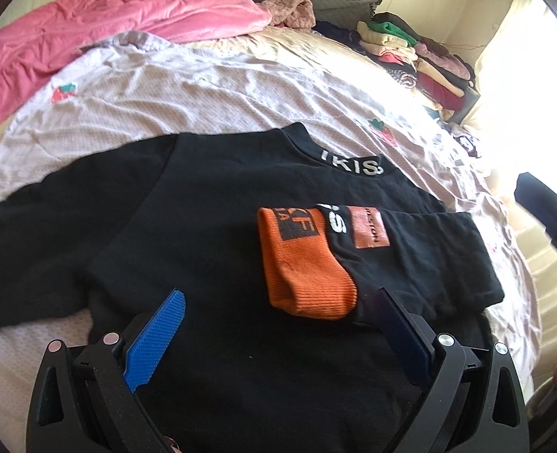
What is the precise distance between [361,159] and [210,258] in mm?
203

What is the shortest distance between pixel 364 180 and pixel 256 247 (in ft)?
0.498

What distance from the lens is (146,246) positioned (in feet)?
0.438

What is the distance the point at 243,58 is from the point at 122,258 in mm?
461

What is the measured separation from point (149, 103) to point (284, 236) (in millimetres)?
232

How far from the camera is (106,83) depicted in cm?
23.4

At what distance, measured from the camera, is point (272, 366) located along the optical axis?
12.3 centimetres

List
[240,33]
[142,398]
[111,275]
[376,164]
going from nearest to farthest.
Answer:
[142,398], [111,275], [376,164], [240,33]

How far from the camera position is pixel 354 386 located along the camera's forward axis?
0.411ft

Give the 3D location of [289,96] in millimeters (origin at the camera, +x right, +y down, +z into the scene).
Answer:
(17, -191, 304)

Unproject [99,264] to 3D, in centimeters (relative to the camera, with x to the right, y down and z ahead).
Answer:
(-10.4, 2.2, 10.4)

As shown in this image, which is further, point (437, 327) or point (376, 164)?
point (376, 164)

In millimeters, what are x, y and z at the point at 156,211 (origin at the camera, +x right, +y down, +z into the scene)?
(-87, -11, 149)

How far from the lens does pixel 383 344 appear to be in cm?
14.8

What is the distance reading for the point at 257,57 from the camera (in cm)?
39.0

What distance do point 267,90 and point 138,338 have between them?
13.02 inches

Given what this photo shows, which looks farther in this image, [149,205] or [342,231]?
[342,231]

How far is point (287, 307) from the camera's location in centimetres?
13.0

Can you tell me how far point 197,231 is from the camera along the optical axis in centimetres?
15.3

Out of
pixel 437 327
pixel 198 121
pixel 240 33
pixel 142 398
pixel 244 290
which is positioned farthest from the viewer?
pixel 240 33

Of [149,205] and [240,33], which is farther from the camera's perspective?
[240,33]

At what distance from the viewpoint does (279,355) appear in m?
0.128

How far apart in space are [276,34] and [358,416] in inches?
47.60
